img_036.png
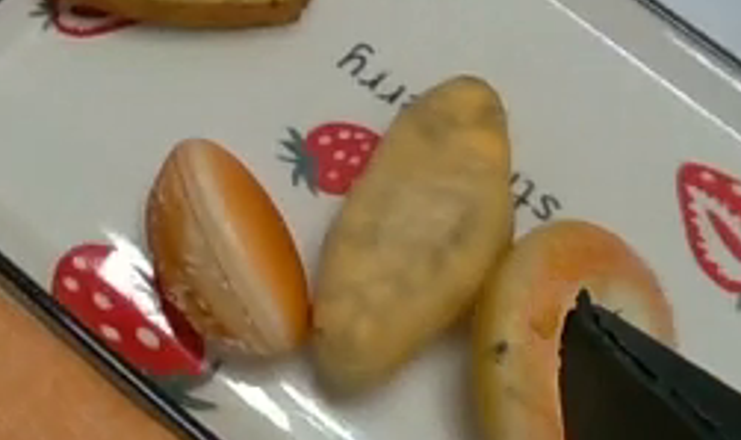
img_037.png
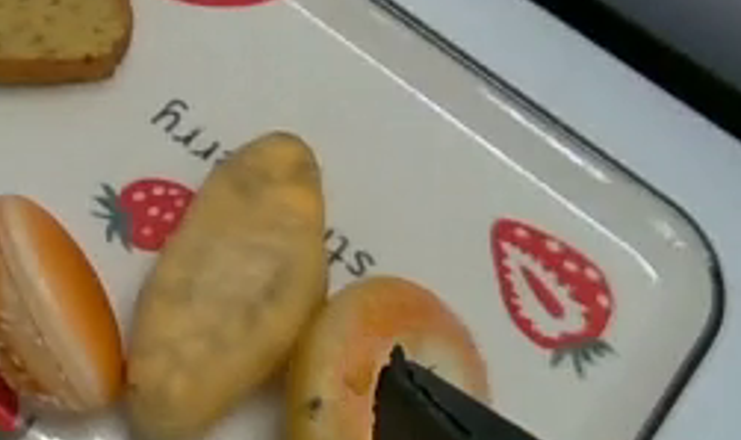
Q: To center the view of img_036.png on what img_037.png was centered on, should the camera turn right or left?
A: Right
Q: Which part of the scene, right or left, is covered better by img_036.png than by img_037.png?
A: Left
